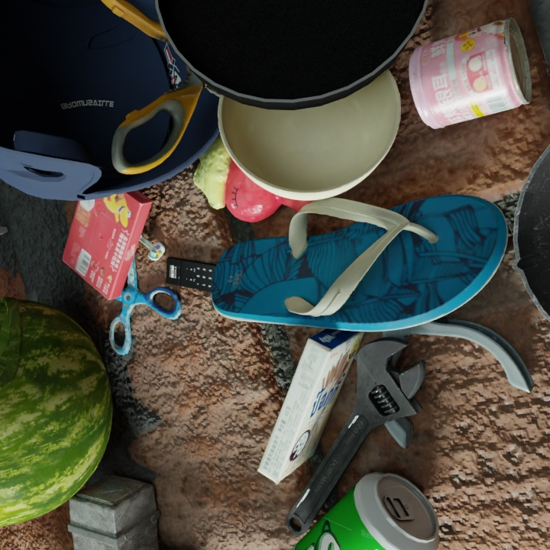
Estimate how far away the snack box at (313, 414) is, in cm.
66.4
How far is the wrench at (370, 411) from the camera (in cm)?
66.8
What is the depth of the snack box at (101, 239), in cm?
80.1
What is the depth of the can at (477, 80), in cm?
54.7
